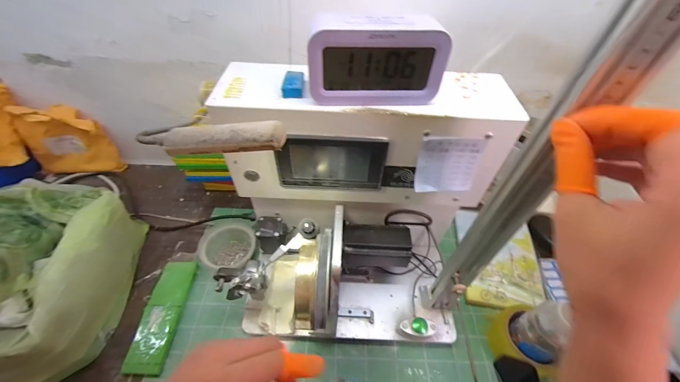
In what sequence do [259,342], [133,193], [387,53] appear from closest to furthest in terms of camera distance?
1. [259,342]
2. [387,53]
3. [133,193]

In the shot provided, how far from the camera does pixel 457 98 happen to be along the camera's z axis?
0.33 m

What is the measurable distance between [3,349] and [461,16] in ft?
2.57

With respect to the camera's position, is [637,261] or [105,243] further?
[105,243]

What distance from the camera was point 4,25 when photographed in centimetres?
36.4

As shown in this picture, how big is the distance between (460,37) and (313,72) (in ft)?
1.11

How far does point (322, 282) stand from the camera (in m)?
0.33

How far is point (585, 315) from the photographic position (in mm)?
189

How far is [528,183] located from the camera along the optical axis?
0.843ft

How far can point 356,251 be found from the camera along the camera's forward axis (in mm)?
455

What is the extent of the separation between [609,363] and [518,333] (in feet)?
0.98

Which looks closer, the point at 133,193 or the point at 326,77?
the point at 326,77

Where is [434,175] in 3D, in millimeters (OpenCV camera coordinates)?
(119, -19, 359)

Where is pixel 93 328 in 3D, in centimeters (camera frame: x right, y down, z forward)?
(-37.4, 20.9, 43.4)

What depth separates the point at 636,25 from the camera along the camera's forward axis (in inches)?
6.28

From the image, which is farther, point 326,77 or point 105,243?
point 105,243

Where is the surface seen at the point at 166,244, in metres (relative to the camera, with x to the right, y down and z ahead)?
(-0.350, 0.108, 0.577)

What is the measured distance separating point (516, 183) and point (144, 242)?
64.0 cm

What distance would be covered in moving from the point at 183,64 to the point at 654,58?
0.64 metres

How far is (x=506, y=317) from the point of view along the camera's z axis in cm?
46.0

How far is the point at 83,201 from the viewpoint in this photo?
531 millimetres

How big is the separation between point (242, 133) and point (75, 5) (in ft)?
2.00

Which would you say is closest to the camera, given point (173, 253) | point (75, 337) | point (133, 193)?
point (75, 337)
